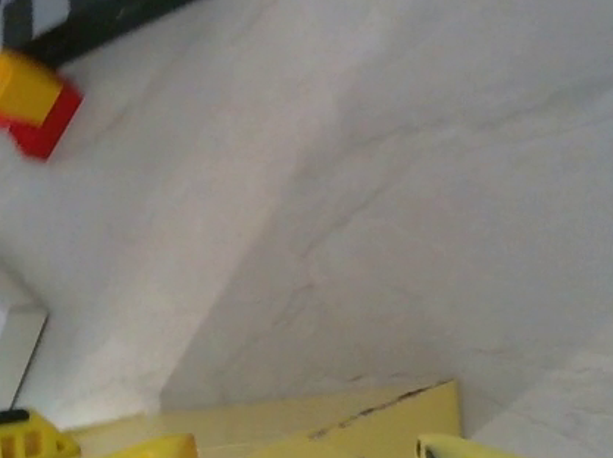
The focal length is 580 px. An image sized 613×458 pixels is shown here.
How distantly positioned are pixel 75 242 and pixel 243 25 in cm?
20.1

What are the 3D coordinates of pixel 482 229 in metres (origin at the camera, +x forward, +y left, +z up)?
(0.269, -0.082, 0.000)

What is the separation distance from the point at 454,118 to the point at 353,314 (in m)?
0.110

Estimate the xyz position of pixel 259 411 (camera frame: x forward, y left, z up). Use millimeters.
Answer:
(290, 24, -93)

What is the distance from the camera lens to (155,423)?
0.324 meters

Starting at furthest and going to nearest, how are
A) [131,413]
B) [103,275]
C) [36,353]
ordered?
[36,353] → [103,275] → [131,413]

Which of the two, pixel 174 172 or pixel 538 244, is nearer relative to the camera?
pixel 538 244

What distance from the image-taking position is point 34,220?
0.456m

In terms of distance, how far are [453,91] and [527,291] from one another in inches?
4.01

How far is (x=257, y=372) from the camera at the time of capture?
0.327 metres

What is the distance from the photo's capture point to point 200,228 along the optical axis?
36.1cm

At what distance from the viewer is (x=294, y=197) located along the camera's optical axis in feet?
1.070

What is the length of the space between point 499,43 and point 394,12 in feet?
0.197

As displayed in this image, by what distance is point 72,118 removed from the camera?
443mm

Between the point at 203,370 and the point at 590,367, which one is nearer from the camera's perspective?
the point at 590,367

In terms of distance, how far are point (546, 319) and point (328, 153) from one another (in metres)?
0.140

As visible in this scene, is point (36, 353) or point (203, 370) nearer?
point (203, 370)

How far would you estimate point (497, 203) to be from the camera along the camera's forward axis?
10.50 inches

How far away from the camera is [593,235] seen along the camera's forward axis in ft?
0.801

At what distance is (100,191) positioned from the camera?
16.37 inches

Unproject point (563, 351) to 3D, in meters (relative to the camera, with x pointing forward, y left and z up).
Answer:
(0.245, -0.109, -0.052)

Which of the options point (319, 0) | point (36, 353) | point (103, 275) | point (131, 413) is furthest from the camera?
point (36, 353)

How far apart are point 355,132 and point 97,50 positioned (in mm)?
237
